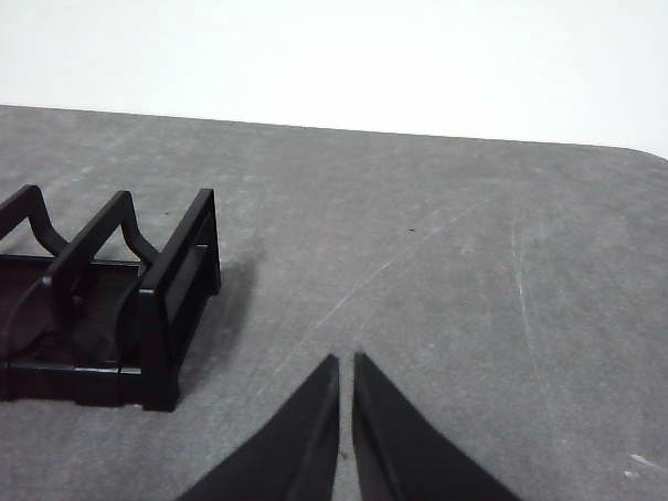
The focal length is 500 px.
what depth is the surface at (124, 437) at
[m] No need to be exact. 0.25
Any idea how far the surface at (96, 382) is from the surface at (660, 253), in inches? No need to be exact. 18
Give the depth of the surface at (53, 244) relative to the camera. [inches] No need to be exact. 13
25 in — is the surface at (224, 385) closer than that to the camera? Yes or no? yes
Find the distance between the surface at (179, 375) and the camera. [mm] 292
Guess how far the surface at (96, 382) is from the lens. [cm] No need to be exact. 26
